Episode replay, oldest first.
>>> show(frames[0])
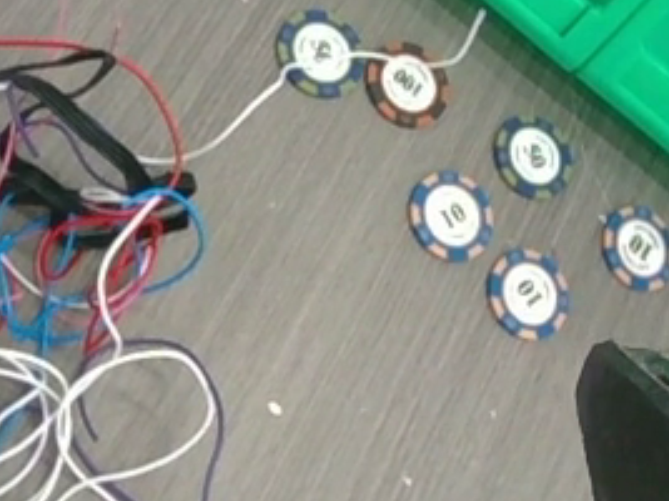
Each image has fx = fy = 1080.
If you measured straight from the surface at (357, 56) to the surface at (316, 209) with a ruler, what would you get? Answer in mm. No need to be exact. 74 mm.
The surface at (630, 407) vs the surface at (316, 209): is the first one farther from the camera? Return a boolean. False
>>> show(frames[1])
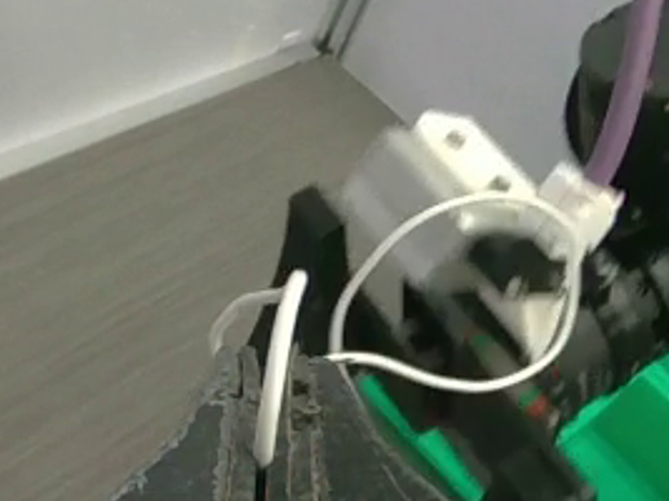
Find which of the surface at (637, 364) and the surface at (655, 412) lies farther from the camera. The surface at (655, 412).
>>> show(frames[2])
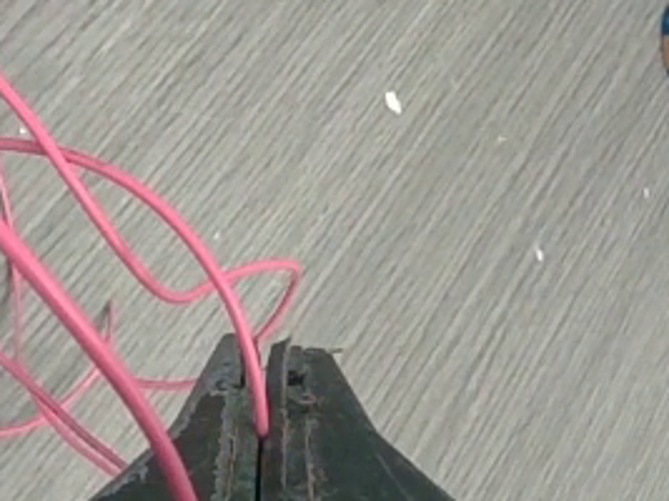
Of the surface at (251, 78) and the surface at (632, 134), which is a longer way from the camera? The surface at (632, 134).
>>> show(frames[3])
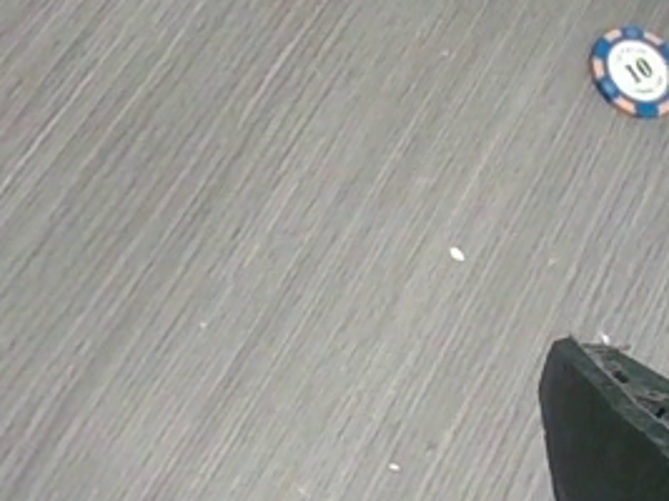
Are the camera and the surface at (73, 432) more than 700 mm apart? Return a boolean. False
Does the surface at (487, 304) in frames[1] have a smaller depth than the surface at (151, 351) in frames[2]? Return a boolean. False
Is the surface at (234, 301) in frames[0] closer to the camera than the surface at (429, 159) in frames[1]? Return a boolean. False
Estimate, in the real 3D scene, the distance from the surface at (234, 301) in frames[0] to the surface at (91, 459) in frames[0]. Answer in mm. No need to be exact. 82 mm.
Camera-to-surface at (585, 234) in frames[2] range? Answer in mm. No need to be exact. 311 mm.
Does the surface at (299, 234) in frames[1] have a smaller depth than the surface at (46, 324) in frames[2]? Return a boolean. False
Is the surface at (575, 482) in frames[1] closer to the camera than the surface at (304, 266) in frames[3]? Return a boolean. True
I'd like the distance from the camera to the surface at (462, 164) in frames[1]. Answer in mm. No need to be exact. 291 mm.
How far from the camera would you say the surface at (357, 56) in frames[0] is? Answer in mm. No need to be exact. 474 mm.
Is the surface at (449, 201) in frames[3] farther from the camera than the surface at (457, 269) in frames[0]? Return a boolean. False
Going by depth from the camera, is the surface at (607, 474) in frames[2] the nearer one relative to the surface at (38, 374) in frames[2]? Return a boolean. False
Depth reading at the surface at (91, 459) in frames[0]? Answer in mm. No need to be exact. 390 mm.
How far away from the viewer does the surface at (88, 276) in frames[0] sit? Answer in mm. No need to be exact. 406 mm.
